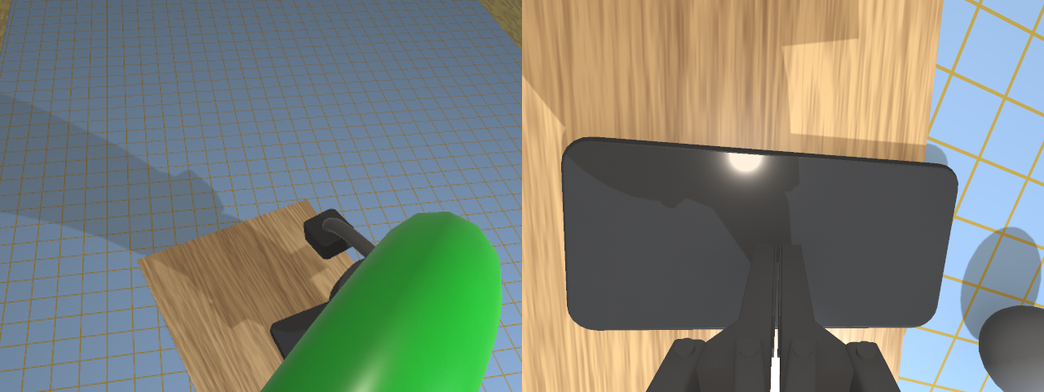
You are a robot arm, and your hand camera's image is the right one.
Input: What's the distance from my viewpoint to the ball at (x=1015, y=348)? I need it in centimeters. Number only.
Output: 12.5
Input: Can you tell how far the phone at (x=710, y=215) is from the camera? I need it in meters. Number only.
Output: 0.117
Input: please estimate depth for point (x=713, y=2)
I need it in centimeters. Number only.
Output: 11.2
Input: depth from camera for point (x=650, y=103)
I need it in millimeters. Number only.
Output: 115
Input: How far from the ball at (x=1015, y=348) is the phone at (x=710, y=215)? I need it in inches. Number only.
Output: 5.4
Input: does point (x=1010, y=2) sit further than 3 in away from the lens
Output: Yep.
